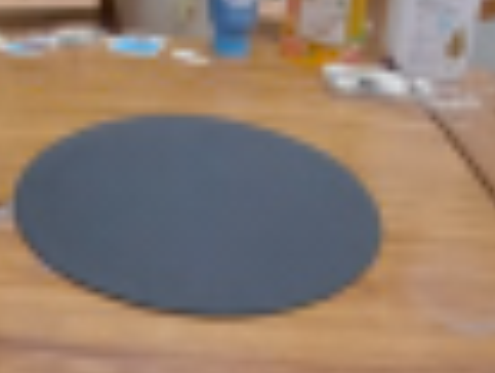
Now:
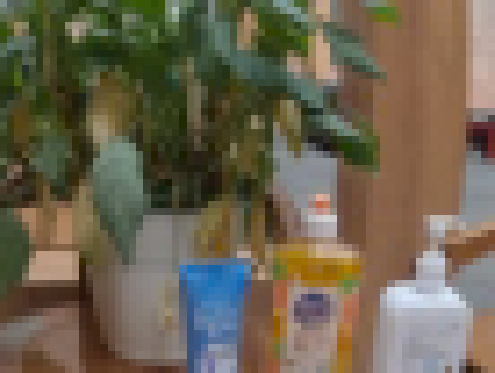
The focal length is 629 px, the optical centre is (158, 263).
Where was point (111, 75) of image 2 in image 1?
out of view
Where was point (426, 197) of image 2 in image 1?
out of view
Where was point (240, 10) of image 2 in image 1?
out of view
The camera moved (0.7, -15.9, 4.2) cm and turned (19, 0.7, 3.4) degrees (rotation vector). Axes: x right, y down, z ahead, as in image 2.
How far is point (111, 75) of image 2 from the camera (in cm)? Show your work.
Same point in image 1: out of view, so can't triangulate
Depth ≈ 91.9 cm
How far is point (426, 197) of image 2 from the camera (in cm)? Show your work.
Same point in image 1: out of view, so can't triangulate
Depth ≈ 159.1 cm
